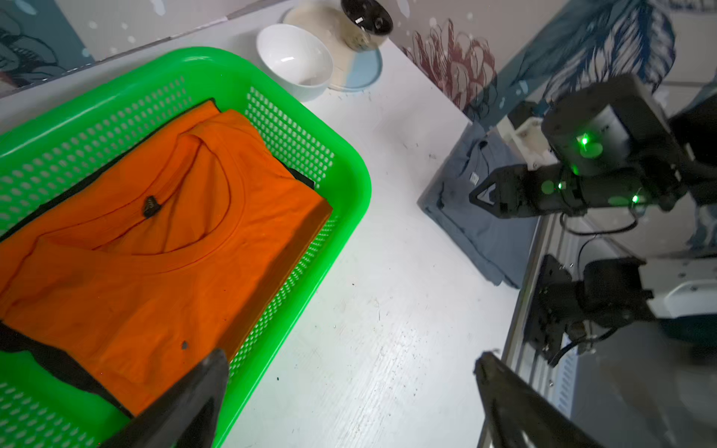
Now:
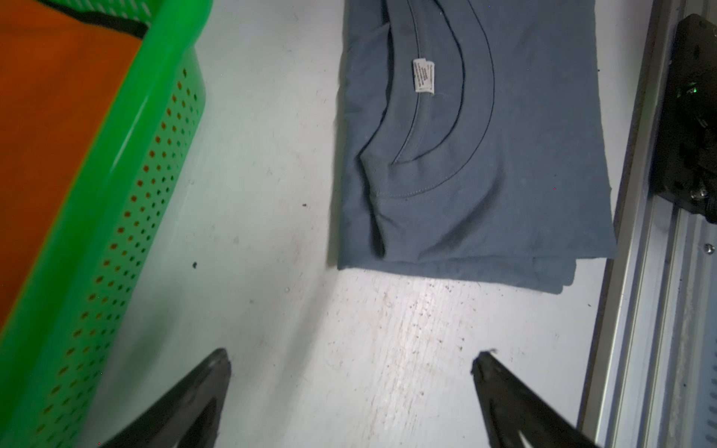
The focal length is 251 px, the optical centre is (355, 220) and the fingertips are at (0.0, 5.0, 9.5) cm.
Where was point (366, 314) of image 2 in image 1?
[369, 355]
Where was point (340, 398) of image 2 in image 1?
[346, 400]
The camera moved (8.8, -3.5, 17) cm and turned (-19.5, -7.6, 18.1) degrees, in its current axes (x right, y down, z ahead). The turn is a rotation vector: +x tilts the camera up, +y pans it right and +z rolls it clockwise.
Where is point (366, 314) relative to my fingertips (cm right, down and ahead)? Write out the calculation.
Match in image 1: (369, 355)
Lens distortion: small, but non-square pixels can throw off triangulation
Estimated depth ≈ 18.0 cm
Right of the camera ≈ 0.8 cm
Down from the camera ≈ 6.3 cm
From the fingertips = (right, down, depth) − fingertips = (0.8, 6.3, 18.0) − (0.0, 5.0, 9.5) = (0.8, 1.3, 8.5) cm
Between the fingers? no
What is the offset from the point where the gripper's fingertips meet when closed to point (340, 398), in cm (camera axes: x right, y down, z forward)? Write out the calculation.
Match in image 1: (346, 400)
Lens distortion: small
With the camera's turn undone = (346, 400) rotated by (19.5, 7.6, -18.1) degrees = (414, 286)
Parallax in y = 286 − 398 = -112 px
Pixels from centre = 286 − 220 = 66 px
Depth = (focal length × move down − pixels from centre × move ahead) / parallax = (251 × (-3.5) − 66 × 17) / (-112) = (-878.5 − 1122) / (-112) = -2000.5 / (-112) = 17.9 cm
Right of the camera ≈ -1.1 cm
Down from the camera ≈ 12.0 cm
From the fingertips = (right, down, depth) − fingertips = (-1.1, 12.0, 17.9) − (0.0, 5.0, 9.5) = (-1.1, 7.0, 8.4) cm
Between the fingers? no
